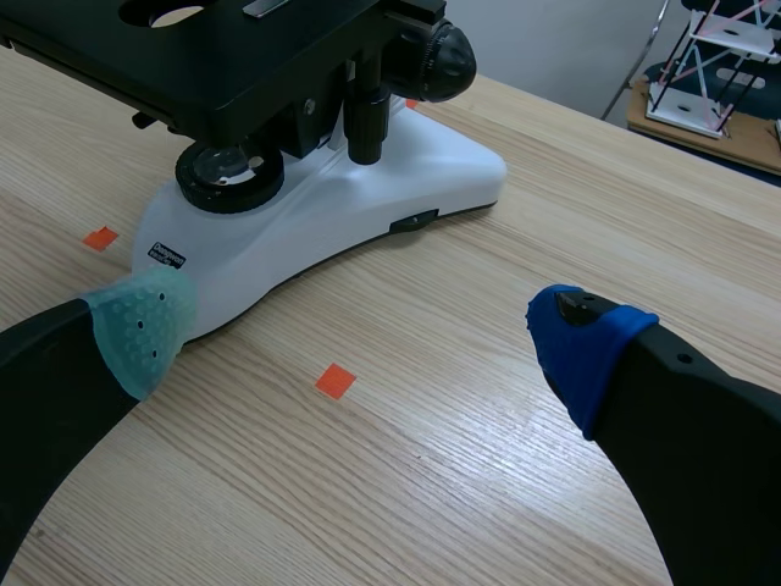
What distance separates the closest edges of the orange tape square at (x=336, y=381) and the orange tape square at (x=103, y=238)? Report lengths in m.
0.195
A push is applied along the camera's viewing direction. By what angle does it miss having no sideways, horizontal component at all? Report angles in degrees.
35
